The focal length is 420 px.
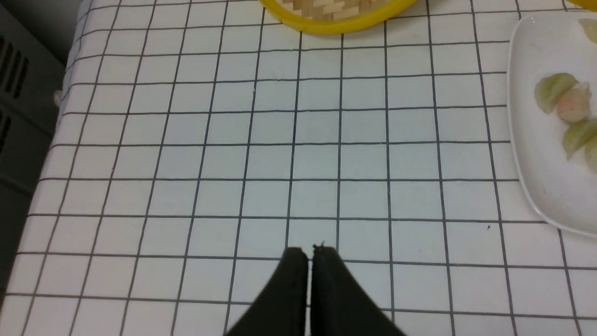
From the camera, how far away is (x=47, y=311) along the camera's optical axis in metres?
0.39

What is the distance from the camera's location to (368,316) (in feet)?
0.26

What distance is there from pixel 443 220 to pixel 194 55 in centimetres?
33.3

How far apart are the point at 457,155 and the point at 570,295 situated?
0.15 metres

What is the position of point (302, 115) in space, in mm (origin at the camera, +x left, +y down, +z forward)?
(-2, -62, 443)

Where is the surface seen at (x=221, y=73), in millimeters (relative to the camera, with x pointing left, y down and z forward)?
(90, -114, 481)

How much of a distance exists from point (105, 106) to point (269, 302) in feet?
1.52

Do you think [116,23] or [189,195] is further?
[116,23]

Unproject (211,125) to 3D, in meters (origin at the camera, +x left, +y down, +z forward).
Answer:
(0.095, -0.052, 0.453)

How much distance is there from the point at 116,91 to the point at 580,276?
1.631 feet

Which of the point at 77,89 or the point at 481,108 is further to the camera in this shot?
the point at 77,89

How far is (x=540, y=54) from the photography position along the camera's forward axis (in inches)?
16.67

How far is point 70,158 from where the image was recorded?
0.46 meters

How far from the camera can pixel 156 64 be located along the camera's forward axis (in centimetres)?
49.9

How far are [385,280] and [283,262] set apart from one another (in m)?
0.28

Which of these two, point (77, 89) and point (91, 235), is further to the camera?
point (77, 89)

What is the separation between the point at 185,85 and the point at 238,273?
22.7 cm

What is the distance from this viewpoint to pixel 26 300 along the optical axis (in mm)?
399

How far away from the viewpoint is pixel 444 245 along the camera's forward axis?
0.37 meters

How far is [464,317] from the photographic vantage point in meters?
0.34

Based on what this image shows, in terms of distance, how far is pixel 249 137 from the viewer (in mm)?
441
